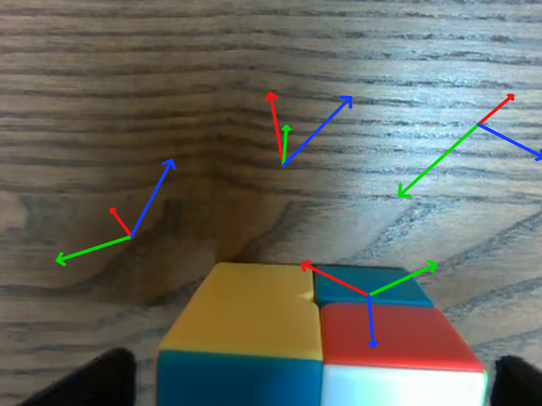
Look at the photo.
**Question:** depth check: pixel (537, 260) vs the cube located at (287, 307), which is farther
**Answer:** pixel (537, 260)

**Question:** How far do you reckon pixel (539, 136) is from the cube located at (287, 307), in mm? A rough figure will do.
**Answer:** 77 millimetres

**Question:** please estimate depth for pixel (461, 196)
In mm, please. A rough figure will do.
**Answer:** 108 millimetres

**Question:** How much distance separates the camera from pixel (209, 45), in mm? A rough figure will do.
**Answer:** 109 millimetres

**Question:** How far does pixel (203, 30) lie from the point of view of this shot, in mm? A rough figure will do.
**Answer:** 108 millimetres

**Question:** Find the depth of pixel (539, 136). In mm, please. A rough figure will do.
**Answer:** 105 millimetres

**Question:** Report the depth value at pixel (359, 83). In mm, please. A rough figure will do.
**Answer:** 107 millimetres

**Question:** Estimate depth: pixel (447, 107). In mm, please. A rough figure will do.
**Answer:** 106 millimetres

